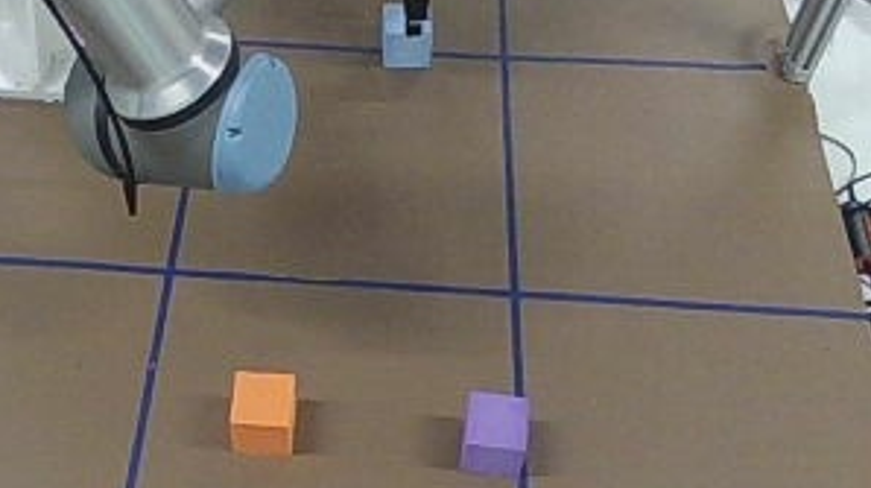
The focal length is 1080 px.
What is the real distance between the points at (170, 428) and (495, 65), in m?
0.681
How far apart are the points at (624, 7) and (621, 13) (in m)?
0.013
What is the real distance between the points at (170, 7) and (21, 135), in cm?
61.8
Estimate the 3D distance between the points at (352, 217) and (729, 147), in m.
0.493
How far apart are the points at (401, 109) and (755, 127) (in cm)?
45.5
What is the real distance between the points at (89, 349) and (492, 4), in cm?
76.6
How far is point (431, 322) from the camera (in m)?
1.212
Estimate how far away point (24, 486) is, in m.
1.091
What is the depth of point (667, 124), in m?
1.395
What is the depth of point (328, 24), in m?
1.502
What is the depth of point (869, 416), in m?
1.144
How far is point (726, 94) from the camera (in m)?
1.414
